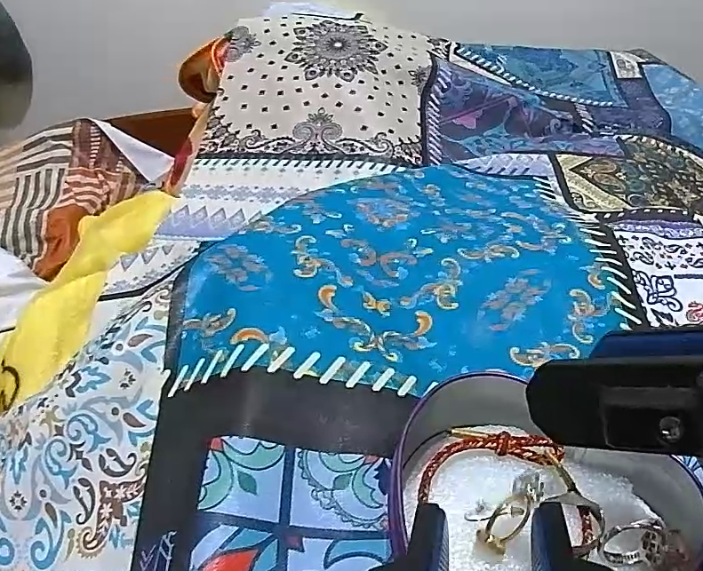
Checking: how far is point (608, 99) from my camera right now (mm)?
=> It's 675 mm away.
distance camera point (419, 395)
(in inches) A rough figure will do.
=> Close to 8 in.
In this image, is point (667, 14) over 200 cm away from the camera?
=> No.
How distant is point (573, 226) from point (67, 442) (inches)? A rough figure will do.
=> I'd say 11 in.
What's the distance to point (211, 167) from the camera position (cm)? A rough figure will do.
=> Its depth is about 51 cm.
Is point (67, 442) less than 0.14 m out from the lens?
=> No.
